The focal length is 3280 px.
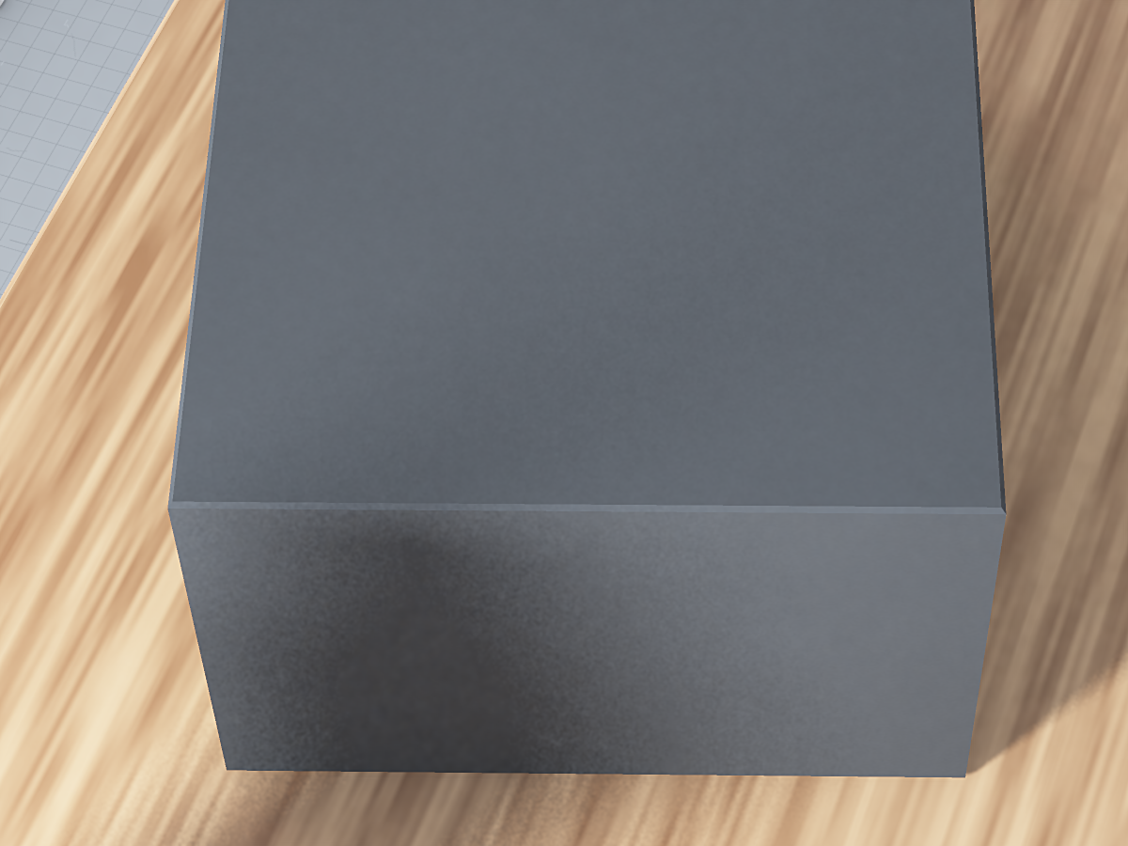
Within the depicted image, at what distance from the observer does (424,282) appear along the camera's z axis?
1.808ft

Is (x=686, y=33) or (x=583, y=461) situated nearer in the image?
(x=583, y=461)

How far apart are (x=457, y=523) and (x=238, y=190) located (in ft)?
0.252

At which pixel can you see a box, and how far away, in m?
(593, 388), 0.538 m

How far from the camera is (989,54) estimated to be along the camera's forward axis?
694 millimetres

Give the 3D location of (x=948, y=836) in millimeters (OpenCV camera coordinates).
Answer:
(69, 74, 588)

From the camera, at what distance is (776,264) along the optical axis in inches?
21.71

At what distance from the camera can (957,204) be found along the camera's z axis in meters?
0.558

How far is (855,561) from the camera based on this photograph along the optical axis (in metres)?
0.535

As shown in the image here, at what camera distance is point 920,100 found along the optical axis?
1.874ft

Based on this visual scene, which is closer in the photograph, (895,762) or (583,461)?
(583,461)

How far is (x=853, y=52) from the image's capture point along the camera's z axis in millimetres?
578

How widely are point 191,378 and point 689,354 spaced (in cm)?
8.2

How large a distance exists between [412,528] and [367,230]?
0.189ft

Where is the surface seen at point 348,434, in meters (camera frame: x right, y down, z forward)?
(-0.035, 0.002, 0.534)

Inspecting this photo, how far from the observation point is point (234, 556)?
538 mm

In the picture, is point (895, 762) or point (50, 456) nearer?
point (895, 762)

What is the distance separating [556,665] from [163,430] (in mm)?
118
